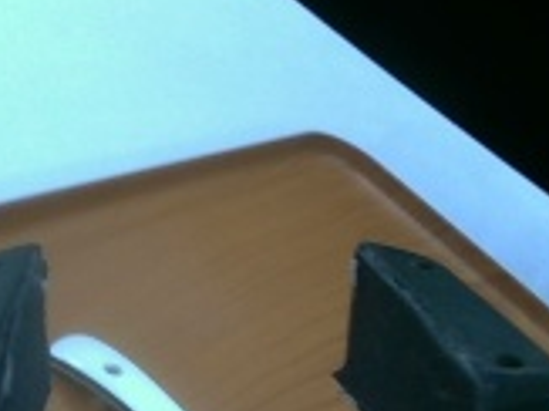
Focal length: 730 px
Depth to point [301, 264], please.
31.9 cm or so.
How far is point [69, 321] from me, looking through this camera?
Its depth is about 21.6 cm.
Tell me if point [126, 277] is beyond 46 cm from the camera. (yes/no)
No
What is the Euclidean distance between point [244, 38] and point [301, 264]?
It comes to 23.3 cm.
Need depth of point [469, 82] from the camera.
Its depth is about 131.0 cm.
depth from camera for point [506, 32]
Close to 127.1 cm.
